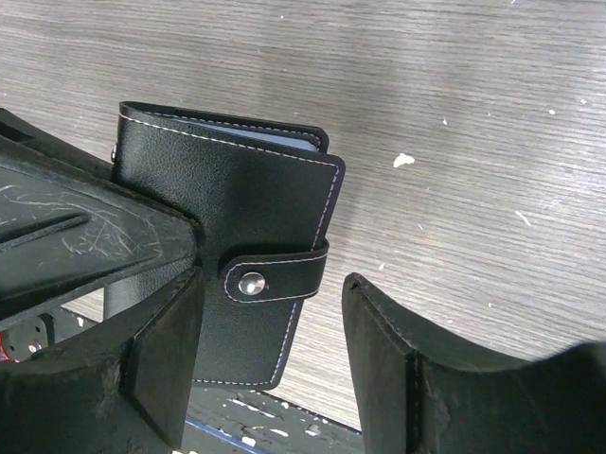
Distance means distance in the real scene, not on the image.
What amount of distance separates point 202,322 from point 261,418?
0.204 metres

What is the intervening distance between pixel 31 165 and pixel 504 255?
21.2 cm

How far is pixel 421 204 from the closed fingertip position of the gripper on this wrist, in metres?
0.109

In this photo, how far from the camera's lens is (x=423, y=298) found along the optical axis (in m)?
0.238

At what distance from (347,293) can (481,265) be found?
117mm

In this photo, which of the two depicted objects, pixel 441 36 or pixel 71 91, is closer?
pixel 441 36

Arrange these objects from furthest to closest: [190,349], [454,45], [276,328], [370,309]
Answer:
1. [454,45]
2. [276,328]
3. [190,349]
4. [370,309]

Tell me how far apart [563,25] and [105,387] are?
0.696 feet

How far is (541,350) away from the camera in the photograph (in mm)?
226

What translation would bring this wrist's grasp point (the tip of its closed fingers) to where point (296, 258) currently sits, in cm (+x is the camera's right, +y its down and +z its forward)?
(0.9, -0.8, 0.3)

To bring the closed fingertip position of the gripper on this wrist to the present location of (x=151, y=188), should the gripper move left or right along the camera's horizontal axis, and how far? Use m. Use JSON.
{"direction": "left", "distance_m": 0.039}

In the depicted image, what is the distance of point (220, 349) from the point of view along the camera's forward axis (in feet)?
0.530

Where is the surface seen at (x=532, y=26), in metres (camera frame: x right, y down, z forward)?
(0.098, -0.086, 0.181)

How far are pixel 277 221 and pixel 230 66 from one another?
12.5cm

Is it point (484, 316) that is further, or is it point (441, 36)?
point (484, 316)

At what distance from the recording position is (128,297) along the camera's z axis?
146mm

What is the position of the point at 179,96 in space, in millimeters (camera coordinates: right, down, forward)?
(-75, -79, 246)

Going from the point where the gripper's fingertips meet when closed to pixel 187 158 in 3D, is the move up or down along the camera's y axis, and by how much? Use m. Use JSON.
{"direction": "up", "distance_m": 0.042}

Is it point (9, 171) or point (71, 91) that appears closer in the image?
point (9, 171)

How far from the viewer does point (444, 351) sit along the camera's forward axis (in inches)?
3.04

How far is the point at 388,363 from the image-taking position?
89mm

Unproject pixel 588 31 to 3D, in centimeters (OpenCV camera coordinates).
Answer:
(11.8, -8.1, 17.5)

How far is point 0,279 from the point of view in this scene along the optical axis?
125 millimetres

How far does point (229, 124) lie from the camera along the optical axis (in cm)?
13.6

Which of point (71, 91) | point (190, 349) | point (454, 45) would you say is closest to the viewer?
point (190, 349)

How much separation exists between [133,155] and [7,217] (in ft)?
0.140

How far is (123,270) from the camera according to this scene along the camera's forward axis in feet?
0.441
